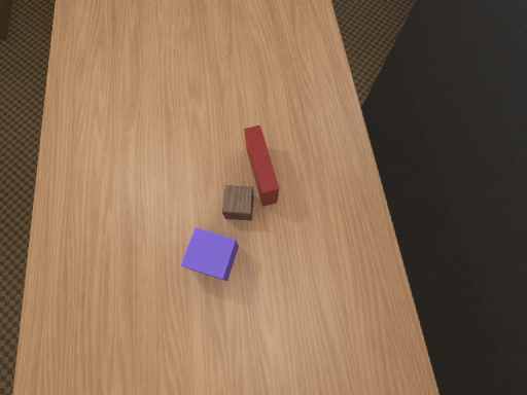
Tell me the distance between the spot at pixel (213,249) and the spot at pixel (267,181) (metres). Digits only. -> 0.121
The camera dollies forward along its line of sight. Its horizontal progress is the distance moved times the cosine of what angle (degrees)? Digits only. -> 72
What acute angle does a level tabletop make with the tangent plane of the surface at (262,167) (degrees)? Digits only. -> 0
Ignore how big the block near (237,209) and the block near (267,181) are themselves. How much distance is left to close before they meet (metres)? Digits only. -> 0.009
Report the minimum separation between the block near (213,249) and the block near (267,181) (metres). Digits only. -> 0.074
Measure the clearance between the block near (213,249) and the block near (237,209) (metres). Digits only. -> 0.035
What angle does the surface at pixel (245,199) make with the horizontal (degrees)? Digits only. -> 1
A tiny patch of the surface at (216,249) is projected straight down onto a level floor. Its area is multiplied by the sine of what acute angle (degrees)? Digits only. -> 90
